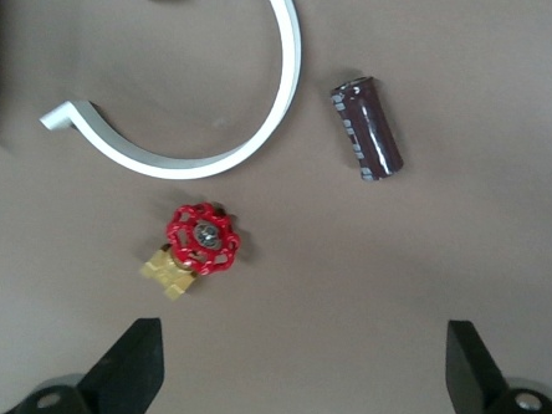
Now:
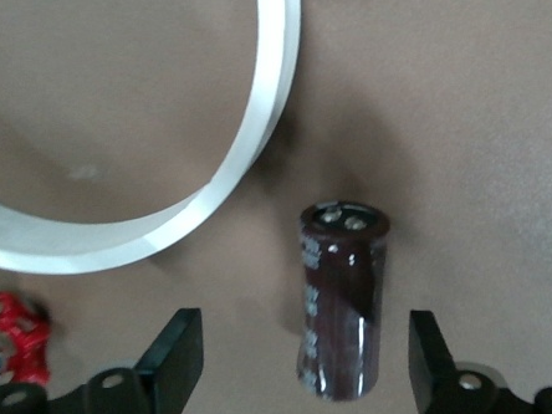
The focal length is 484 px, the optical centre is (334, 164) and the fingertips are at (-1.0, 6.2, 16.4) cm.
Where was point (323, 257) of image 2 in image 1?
[344, 99]
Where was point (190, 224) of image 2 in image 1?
[275, 119]
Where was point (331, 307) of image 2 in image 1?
[358, 126]
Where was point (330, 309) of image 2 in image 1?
[358, 127]
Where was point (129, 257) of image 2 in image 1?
[248, 153]
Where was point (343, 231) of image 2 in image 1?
[350, 88]
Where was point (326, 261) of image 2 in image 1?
[347, 104]
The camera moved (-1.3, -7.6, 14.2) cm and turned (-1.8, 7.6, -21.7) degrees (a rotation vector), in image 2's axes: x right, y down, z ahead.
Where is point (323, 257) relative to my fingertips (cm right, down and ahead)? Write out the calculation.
Match in image 1: (344, 99)
Lens distortion: small
Corrected for the turn = (344, 99) rotated by (1.8, -7.6, 21.7) degrees = (307, 80)
Shift in y = 80 − 257 = -177 px
Pixels from centre = 80 − 164 = -84 px
Depth = (focal length × move down − pixels from centre × move ahead) ÷ shift = (484 × (-7.6) − (-84) × 14.2) ÷ (-177) = (-3678.4 − (-1192.8)) ÷ (-177) = -2485.6 ÷ (-177) = 14.0 cm
Right of the camera = (x − centre x) × depth ÷ focal length = (323 − 334) × 14.0 ÷ 484 = -0.3 cm
Down from the camera = (y − centre y) × depth ÷ focal length = (257 − 164) × 14.0 ÷ 484 = 2.7 cm
From the fingertips = (right, down, depth) − fingertips = (-0.3, 2.7, 14.0) − (-1.0, 6.2, 16.4) = (0.7, -3.5, -2.4) cm
Between the fingers? no
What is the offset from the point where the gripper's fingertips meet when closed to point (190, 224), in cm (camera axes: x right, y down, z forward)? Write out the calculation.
Match in image 1: (275, 119)
Lens distortion: small
Corrected for the turn = (275, 119) rotated by (1.8, -7.6, 21.7) degrees = (234, 71)
Shift in y = 71 − 224 = -153 px
Pixels from centre = 71 − 164 = -93 px
Depth = (focal length × move down − pixels from centre × move ahead) ÷ shift = (484 × (-7.6) − (-93) × 14.2) ÷ (-153) = (-3678.4 − (-1320.6)) ÷ (-153) = -2357.8 ÷ (-153) = 15.4 cm
Right of the camera = (x − centre x) × depth ÷ focal length = (190 − 334) × 15.4 ÷ 484 = -4.6 cm
Down from the camera = (y − centre y) × depth ÷ focal length = (224 − 164) × 15.4 ÷ 484 = 1.9 cm
From the fingertips = (right, down, depth) − fingertips = (-4.6, 1.9, 15.4) − (-1.0, 6.2, 16.4) = (-3.6, -4.3, -1.0) cm
Between the fingers? no
